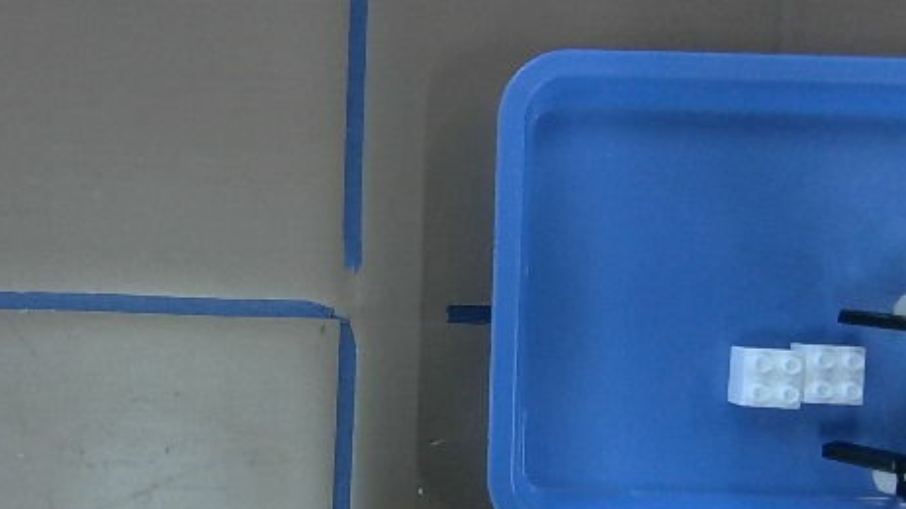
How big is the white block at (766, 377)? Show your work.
Actual size ≈ 3.6 cm
Endpoints: (731, 375), (801, 380)
Apparent size = sqrt((801 - 731)^2 + (380 - 375)^2) = 70 px
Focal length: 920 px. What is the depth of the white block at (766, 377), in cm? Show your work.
Distance from the camera = focal length * actual size / apparent size = 920 * 3.6 / 70 = 47.3 cm
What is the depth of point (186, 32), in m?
0.498
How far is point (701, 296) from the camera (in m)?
0.513
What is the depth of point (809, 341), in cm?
51.4
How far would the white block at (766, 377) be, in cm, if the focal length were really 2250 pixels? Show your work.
Distance from the camera = focal length * actual size / apparent size = 2250 * 3.6 / 70 = 115.7 cm
